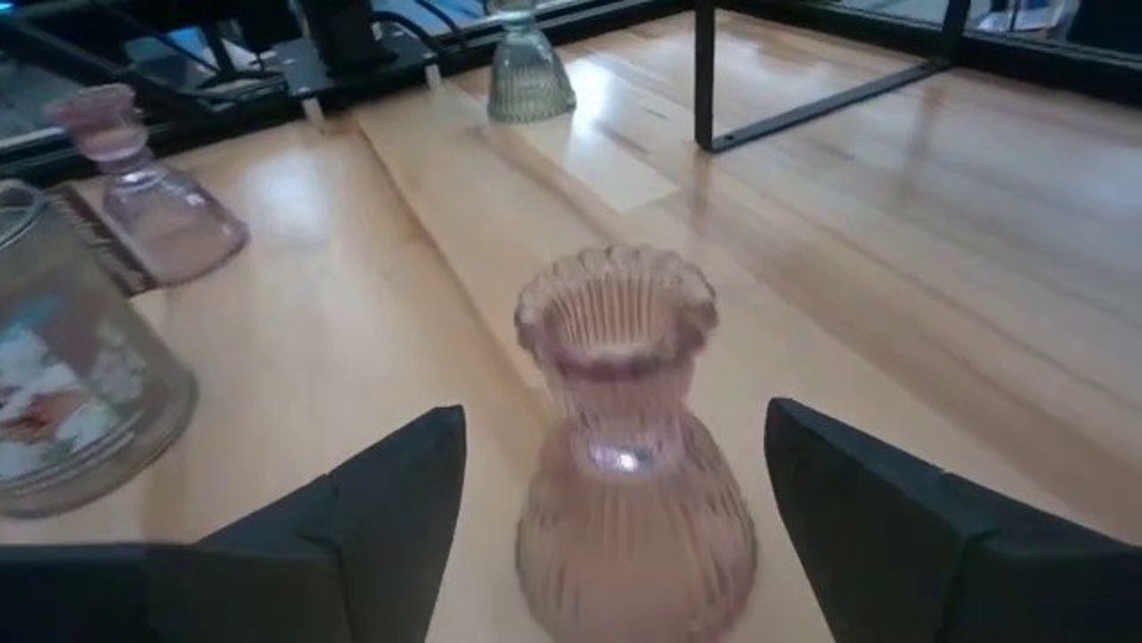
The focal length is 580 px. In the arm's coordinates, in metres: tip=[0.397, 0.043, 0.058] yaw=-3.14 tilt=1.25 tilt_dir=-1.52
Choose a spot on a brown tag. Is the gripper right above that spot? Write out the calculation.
Brown tag: pixel (132, 274)
Spot straight below the gripper: (643, 599)
Error right in the image ≈ -0.267 m
Error up in the image ≈ 0.194 m
Image right, in the arm's axes = (cos(yaw), sin(yaw)) = (cos(-3.14), sin(-3.14)) = (-1.000, -0.002)
Image up, in the arm's axes = (-sin(yaw), cos(yaw)) = (0.002, -1.000)
Move = error right × image right + error up × image up = -0.267 × (-1.000, -0.002) + 0.194 × (0.002, -1.000) = (0.267, -0.193) m
New position = tip + move = (0.397, 0.043) + (0.267, -0.193) = (0.664, -0.150) m
Length of the move = √(0.267² + (-0.193)²) = 0.329 m
Lined up (within 0.02 m)? 0.329 ≥ 0.02, so no
